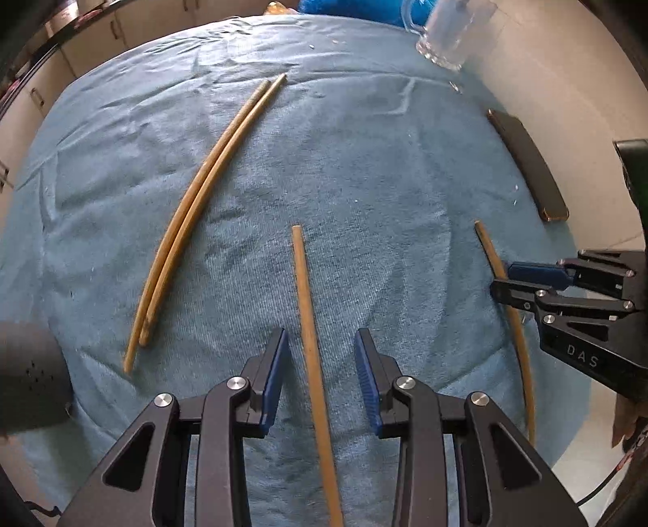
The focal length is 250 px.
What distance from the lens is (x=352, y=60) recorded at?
0.201m

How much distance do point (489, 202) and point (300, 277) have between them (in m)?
0.176

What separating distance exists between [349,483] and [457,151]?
272 millimetres

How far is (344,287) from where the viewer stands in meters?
0.139

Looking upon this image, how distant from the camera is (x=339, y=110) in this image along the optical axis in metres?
0.173

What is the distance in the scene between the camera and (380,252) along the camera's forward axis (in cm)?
14.8

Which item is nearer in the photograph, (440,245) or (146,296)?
(146,296)

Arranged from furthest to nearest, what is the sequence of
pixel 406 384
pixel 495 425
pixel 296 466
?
pixel 296 466 > pixel 406 384 > pixel 495 425

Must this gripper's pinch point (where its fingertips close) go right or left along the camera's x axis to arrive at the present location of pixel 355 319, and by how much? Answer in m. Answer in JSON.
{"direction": "right", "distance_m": 0.019}

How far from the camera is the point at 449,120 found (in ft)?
0.647

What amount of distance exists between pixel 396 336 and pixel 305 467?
0.310ft

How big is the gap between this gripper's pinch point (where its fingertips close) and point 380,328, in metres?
0.034

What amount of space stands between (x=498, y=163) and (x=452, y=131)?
0.063 metres

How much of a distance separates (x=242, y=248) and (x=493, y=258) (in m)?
0.176

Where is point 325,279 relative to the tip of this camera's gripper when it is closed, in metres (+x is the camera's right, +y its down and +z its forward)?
(0.002, -0.030, 0.008)

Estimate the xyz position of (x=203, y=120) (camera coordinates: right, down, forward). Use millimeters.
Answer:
(-93, -119, 154)

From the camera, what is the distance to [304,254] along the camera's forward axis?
0.138 m

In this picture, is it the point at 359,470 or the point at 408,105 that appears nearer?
the point at 359,470

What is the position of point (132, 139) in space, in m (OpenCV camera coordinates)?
(-0.158, -0.110, 0.141)

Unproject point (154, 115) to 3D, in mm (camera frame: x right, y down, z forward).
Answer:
(-147, -136, 149)

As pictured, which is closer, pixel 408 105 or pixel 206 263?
pixel 206 263

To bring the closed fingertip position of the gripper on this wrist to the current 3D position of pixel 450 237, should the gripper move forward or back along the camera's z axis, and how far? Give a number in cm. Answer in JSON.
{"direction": "forward", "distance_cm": 2.9}

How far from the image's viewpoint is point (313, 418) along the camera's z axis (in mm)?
117

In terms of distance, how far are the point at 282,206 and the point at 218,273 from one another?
2.13 inches

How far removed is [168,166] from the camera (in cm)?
14.0

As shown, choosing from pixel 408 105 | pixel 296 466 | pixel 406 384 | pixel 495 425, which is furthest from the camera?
pixel 408 105

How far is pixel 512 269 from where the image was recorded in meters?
0.154
